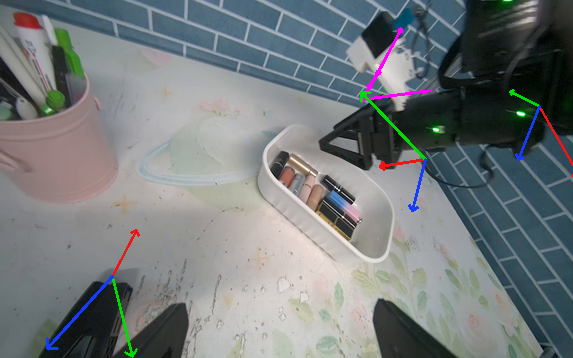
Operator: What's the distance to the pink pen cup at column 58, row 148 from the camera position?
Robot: Depth: 7.0 inches.
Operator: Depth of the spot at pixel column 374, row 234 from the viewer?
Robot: 13.9 inches from the camera.
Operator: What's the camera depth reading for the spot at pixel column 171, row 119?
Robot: Close to 13.5 inches.
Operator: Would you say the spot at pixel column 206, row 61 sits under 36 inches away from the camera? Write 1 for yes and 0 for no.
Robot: 1
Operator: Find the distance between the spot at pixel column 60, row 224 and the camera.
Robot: I'd say 8.7 inches.
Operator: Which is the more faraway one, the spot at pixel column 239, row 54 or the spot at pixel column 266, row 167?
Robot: Probably the spot at pixel column 239, row 54.
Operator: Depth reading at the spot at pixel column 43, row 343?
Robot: Somewhere near 7.0 inches.
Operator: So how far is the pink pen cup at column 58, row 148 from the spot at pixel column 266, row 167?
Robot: Around 8.4 inches, point to point.
